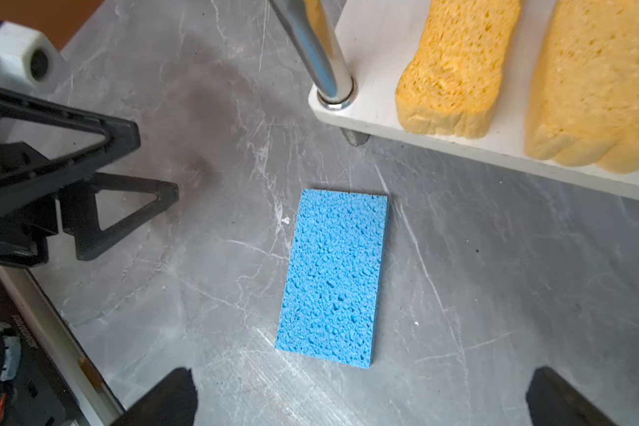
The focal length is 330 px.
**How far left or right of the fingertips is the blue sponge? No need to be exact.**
25 millimetres left

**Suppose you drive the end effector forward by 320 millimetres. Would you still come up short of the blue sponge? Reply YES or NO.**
NO

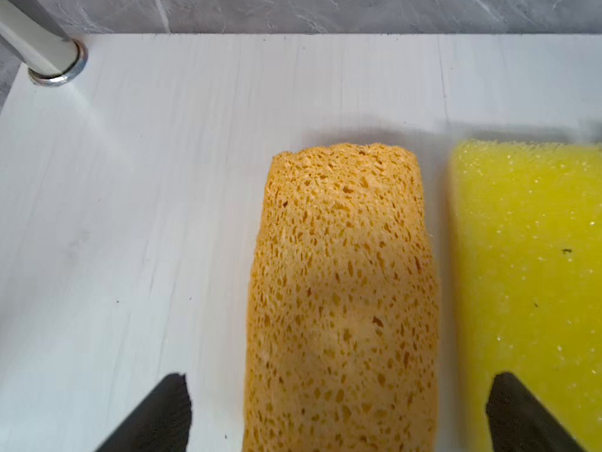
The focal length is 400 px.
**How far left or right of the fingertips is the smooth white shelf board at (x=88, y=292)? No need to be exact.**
108 millimetres left

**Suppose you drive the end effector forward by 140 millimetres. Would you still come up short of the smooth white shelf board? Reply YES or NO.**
NO

